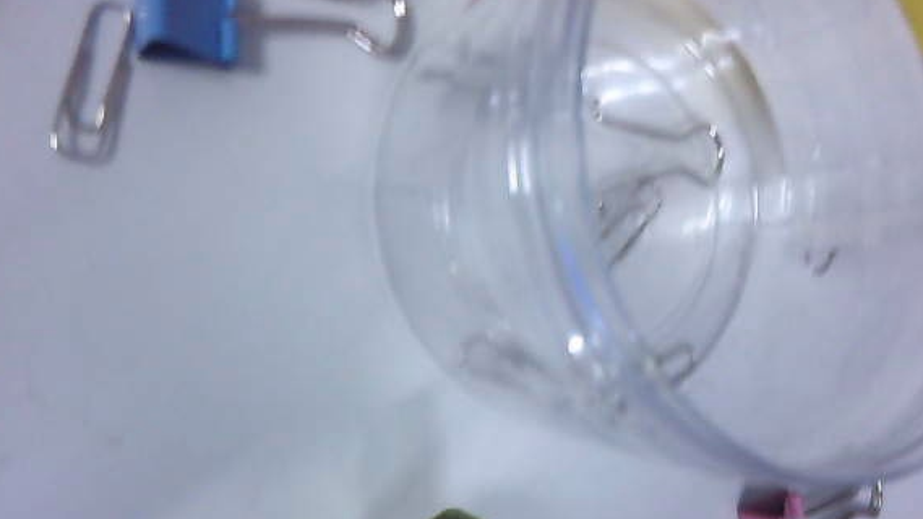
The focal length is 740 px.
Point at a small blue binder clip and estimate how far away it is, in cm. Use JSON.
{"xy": [188, 17], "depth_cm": 12.0}
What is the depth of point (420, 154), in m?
0.145
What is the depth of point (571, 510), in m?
0.165
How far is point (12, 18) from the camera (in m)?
0.117
